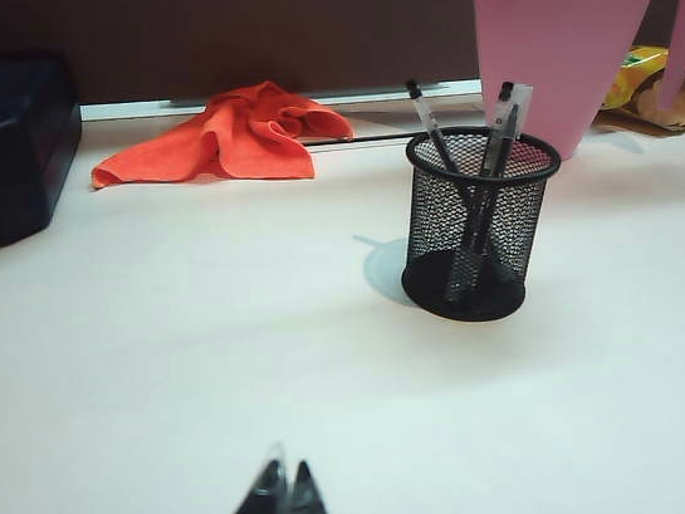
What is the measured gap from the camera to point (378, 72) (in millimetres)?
714

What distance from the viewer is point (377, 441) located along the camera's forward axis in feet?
0.922

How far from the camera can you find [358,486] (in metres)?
0.259

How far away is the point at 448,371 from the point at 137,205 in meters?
0.308

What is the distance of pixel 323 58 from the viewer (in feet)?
2.251

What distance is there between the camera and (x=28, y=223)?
1.438 ft

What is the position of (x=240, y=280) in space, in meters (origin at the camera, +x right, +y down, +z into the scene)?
(-0.071, 0.017, 0.396)

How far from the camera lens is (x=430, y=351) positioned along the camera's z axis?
13.26 inches

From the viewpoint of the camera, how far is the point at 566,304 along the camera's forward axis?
0.377 meters

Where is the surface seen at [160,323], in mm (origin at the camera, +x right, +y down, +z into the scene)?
(-113, 41, 356)

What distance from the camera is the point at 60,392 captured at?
1.002ft

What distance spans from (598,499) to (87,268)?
1.139 feet

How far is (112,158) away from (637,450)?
0.479 m

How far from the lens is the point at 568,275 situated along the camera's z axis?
0.406 meters

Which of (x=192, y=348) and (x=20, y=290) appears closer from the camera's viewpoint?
(x=192, y=348)

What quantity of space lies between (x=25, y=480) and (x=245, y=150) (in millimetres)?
385

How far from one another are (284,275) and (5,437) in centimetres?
19.0

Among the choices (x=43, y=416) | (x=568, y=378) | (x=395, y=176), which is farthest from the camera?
(x=395, y=176)

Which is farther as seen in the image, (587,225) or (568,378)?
(587,225)

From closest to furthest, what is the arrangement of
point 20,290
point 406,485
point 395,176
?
point 406,485 < point 20,290 < point 395,176

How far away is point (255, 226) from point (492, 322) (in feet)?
0.668

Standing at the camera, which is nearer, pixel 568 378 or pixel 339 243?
pixel 568 378

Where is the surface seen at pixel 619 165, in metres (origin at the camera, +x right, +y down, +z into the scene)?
(0.278, -0.092, 0.576)
